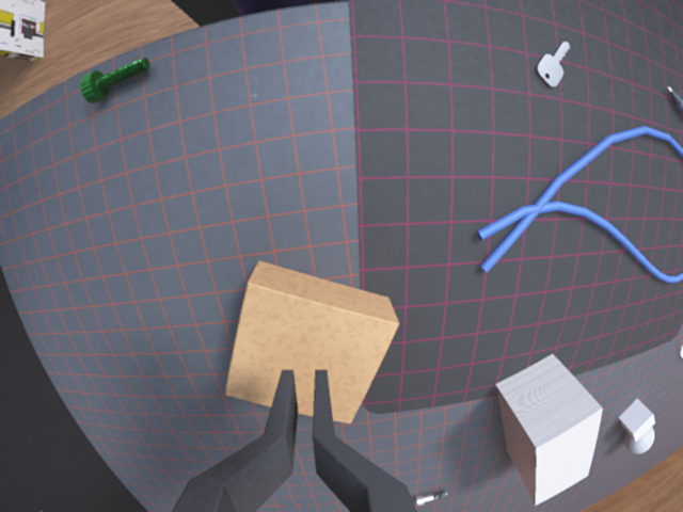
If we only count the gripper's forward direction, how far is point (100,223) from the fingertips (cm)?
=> Ignoring sideways offset, point (100,223) is ahead of the fingertips along the gripper's pointing direction by 9 cm.
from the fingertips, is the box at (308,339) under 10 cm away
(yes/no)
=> yes
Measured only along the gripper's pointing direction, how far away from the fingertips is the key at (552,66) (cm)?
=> To be level with the key at (552,66), the gripper must still advance 9 cm.
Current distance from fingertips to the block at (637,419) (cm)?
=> From the fingertips, the distance to the block at (637,419) comes to 42 cm.
